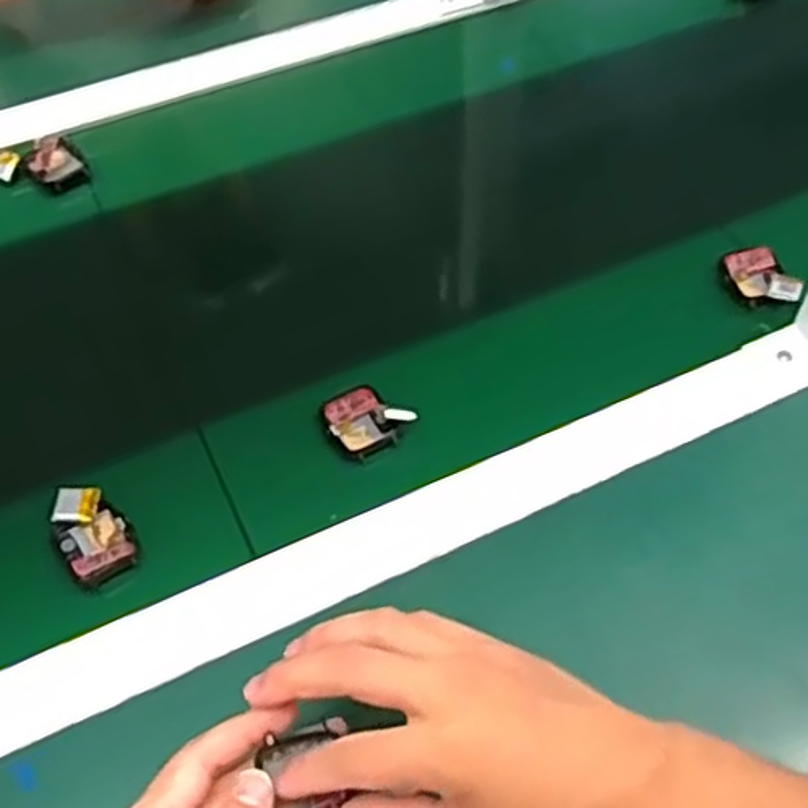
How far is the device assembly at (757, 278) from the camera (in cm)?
62.9
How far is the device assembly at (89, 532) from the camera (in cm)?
51.5
